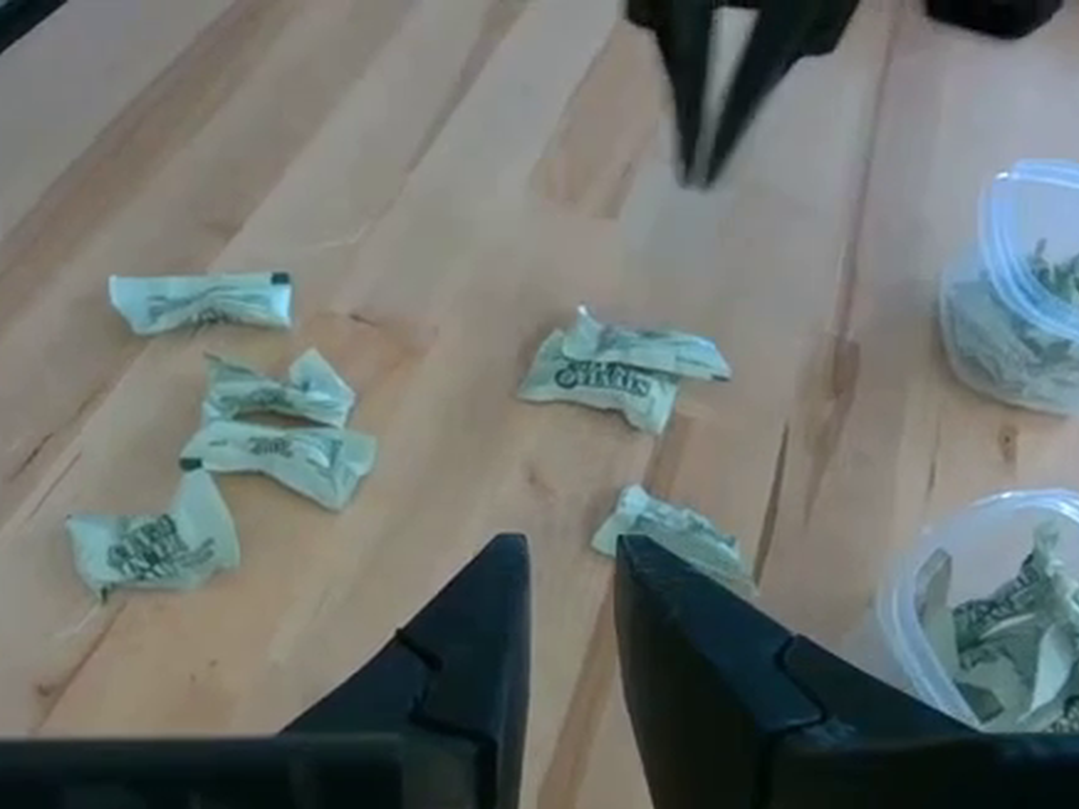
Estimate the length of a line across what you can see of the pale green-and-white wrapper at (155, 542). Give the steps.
Actual size ≈ 4.6 cm
Endpoints: (80, 570), (231, 515)
Apparent size = √((231 - 80)² + (570 - 515)²) = 161 px
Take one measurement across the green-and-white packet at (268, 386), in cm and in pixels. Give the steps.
Actual size ≈ 4.5 cm
Endpoints: (209, 384), (350, 389)
Apparent size = √((350 - 209)² + (389 - 384)²) = 141 px
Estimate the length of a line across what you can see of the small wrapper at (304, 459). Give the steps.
Actual size ≈ 5.2 cm
Endpoints: (198, 430), (365, 476)
Apparent size = √((365 - 198)² + (476 - 430)²) = 173 px
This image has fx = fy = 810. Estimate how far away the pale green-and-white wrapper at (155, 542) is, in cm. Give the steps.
Depth = focal length × actual size / apparent size = 810 × 4.6 / 161 = 23.1 cm
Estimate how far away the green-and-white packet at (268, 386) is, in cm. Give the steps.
Depth = focal length × actual size / apparent size = 810 × 4.5 / 141 = 25.9 cm
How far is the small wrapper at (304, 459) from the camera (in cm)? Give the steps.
Depth = focal length × actual size / apparent size = 810 × 5.2 / 173 = 24.3 cm
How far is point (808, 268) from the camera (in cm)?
33.9
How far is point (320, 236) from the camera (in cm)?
31.4
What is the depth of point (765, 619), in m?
0.081
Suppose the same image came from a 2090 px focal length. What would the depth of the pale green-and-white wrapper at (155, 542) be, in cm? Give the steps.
Depth = focal length × actual size / apparent size = 2090 × 4.6 / 161 = 59.7 cm
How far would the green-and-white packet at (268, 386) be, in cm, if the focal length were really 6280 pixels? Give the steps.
Depth = focal length × actual size / apparent size = 6280 × 4.5 / 141 = 200.4 cm
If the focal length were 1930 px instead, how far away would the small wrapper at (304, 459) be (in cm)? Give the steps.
Depth = focal length × actual size / apparent size = 1930 × 5.2 / 173 = 58.0 cm
